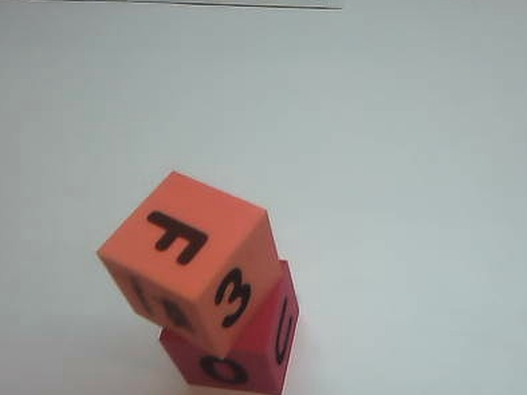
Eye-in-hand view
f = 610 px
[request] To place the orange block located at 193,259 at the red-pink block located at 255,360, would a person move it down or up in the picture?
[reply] down
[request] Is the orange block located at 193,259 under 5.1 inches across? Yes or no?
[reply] yes
